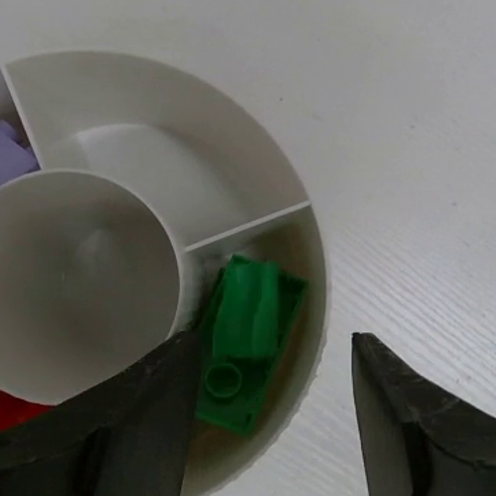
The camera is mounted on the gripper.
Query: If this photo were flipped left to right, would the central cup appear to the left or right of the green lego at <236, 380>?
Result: Right
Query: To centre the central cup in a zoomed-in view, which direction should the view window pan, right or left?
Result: Left
